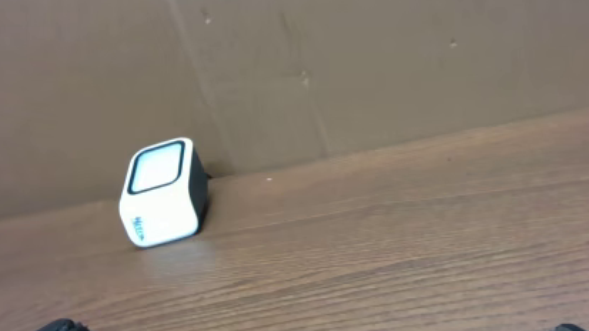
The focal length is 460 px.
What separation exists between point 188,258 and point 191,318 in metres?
0.112

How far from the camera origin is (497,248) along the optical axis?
376 mm

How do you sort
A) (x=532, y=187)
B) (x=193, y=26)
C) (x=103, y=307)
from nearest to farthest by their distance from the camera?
(x=532, y=187)
(x=103, y=307)
(x=193, y=26)

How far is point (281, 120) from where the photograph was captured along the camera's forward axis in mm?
660

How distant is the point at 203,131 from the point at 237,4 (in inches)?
7.68

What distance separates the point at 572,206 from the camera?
1.289ft

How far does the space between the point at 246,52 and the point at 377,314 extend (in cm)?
40.2

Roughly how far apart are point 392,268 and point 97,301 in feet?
1.048

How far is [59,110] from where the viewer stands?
0.745 m

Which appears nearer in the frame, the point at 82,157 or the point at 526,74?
the point at 526,74

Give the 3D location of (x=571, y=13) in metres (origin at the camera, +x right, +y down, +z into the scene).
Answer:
(0.317, -0.174, 0.510)

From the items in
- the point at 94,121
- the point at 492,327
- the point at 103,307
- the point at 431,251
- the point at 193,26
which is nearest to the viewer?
the point at 492,327

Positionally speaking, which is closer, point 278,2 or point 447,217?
point 447,217

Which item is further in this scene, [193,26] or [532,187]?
[193,26]

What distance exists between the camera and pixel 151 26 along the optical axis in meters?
0.641

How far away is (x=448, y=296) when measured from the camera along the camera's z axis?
34.5cm

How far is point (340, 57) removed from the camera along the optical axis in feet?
1.964

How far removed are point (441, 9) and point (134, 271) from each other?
1.547 ft

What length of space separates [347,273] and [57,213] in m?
0.601

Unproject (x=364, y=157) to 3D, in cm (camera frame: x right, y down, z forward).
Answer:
(9.6, -1.0, 62.5)

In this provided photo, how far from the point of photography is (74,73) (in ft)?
2.320

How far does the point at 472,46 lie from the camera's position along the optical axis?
55.3cm

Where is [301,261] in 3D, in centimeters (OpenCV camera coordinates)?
(0.8, 9.4, 45.1)
